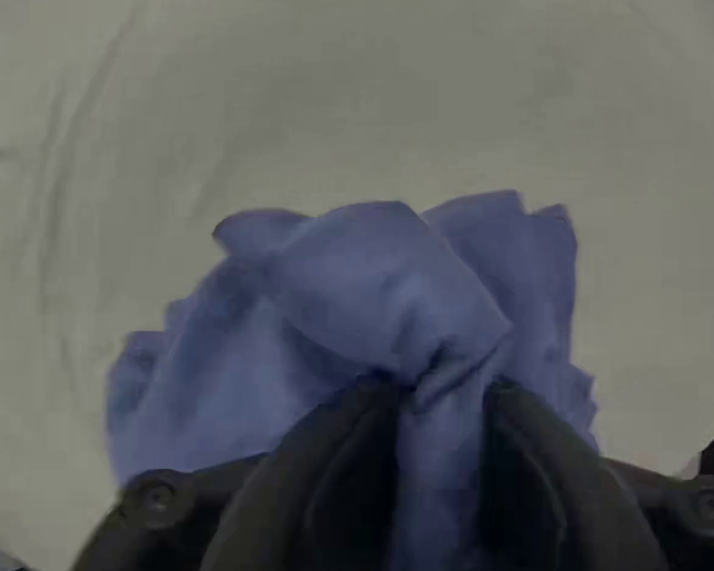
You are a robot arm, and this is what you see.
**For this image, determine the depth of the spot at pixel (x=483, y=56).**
0.189 m

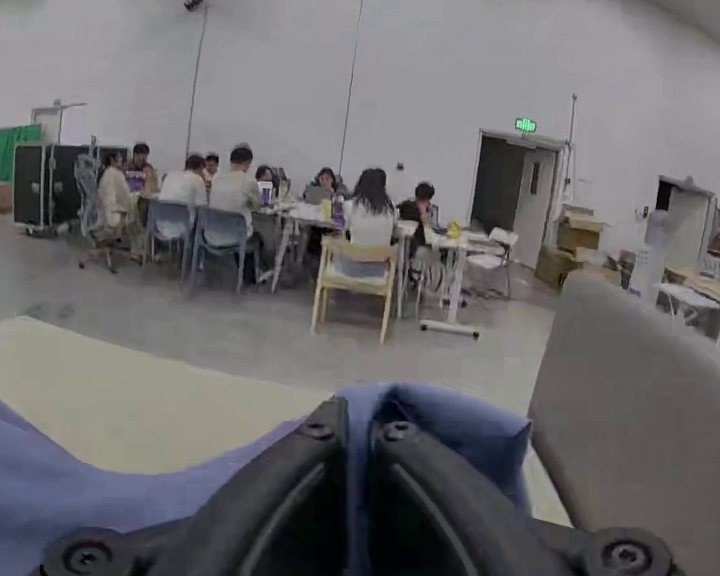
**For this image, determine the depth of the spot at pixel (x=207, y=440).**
0.867 m

